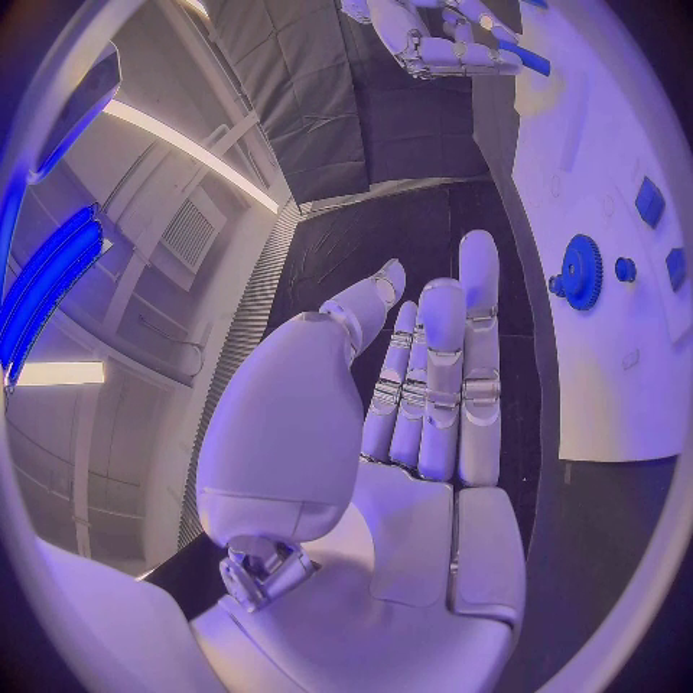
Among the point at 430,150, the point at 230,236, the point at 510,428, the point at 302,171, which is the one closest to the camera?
the point at 510,428

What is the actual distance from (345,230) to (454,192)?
2.144 feet

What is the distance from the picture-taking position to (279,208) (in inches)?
65.22

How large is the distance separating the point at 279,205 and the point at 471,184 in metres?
1.665

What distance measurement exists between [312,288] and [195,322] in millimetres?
1348

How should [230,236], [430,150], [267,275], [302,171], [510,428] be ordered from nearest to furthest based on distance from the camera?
[510,428] → [430,150] → [302,171] → [267,275] → [230,236]

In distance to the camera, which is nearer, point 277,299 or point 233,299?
point 277,299

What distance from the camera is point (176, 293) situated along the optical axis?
1.355 metres

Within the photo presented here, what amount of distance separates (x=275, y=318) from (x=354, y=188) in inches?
33.19

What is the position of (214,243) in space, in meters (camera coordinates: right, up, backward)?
(-1.380, 0.852, -1.617)

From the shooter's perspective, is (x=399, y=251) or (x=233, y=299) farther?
(x=233, y=299)

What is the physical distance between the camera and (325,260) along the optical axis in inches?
42.43

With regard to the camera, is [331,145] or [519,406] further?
[331,145]

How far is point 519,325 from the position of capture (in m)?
0.591

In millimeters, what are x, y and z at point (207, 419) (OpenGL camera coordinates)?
(-952, -382, -1075)

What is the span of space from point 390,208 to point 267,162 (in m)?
2.171

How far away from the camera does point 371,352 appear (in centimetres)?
78.3

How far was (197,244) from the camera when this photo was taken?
1.425m

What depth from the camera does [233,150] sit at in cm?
168.0

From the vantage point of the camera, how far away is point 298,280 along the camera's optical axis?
1.121m

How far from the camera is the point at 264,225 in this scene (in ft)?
5.368

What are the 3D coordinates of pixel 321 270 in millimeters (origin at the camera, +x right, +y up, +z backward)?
(-161, 346, -1062)

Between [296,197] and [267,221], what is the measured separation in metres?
0.594
